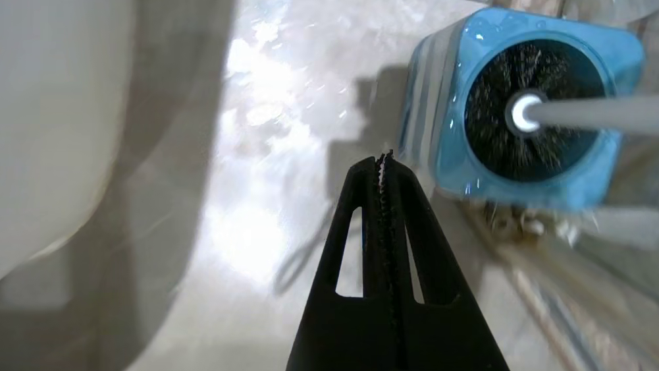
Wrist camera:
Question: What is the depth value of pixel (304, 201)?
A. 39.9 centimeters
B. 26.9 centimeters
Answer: A

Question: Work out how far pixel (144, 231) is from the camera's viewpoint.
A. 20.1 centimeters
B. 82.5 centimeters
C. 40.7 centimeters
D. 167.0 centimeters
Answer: C

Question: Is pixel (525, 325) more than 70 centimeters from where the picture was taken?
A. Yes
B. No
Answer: B

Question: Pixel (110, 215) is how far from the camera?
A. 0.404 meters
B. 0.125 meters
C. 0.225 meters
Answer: A

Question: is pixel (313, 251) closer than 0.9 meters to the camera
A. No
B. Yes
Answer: B

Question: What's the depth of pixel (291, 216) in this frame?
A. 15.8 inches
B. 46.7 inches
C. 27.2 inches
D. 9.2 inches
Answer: A

